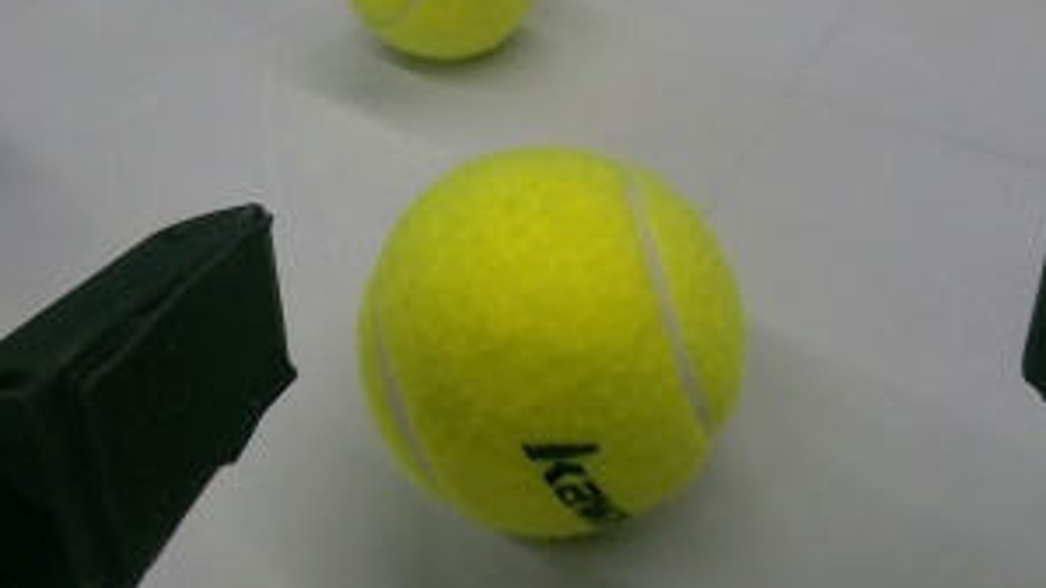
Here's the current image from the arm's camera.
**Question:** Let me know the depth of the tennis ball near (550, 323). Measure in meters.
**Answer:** Close to 0.104 m.

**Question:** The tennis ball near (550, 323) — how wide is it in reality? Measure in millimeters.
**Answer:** Something like 60 mm.

